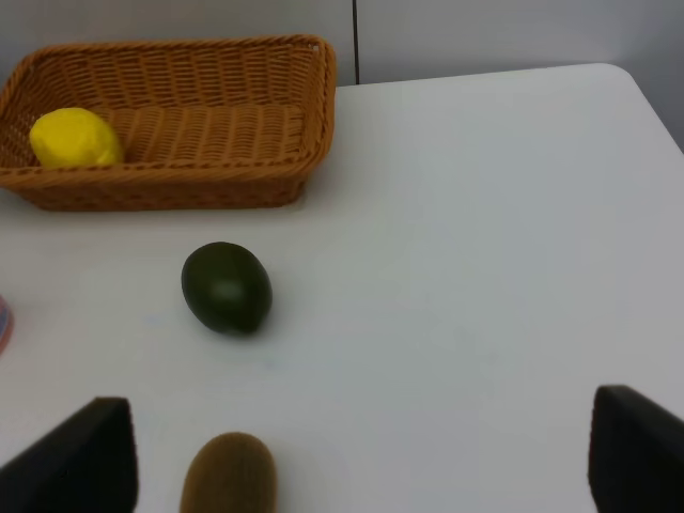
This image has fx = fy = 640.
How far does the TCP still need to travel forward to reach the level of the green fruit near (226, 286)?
To be level with the green fruit near (226, 286), the gripper must still advance 29.1 cm.
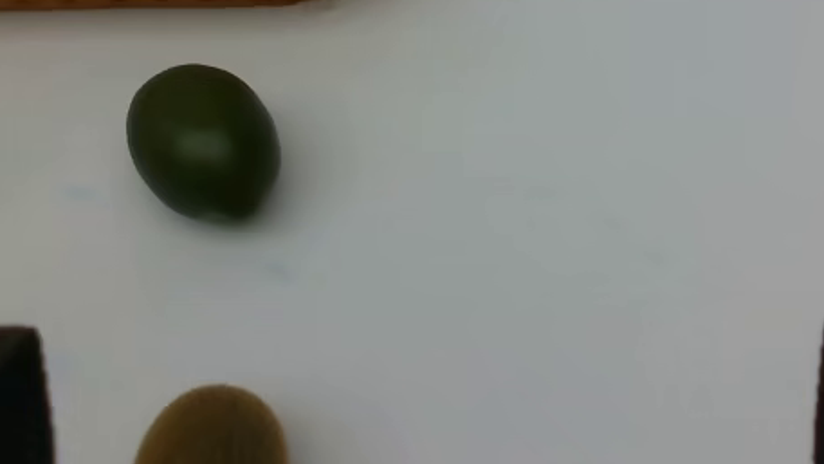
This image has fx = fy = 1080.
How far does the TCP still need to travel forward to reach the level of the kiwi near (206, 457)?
To be level with the kiwi near (206, 457), the gripper must still advance 18.0 cm.
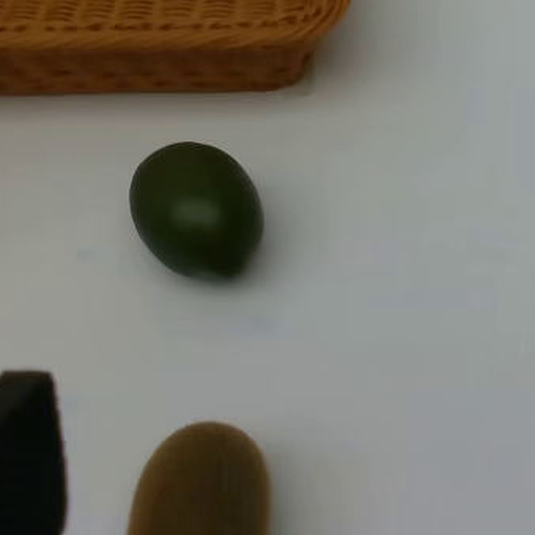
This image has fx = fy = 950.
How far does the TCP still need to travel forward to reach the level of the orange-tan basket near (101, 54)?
To be level with the orange-tan basket near (101, 54), the gripper must still advance 40.3 cm.
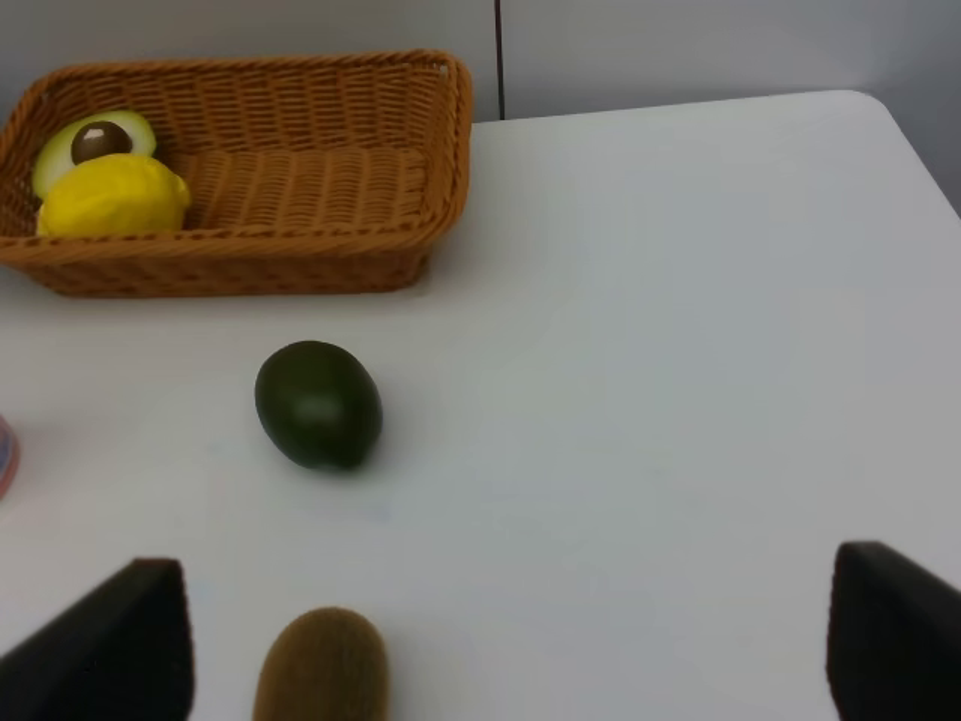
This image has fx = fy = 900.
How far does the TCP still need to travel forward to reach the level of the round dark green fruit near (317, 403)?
To be level with the round dark green fruit near (317, 403), the gripper must still advance 29.2 cm.
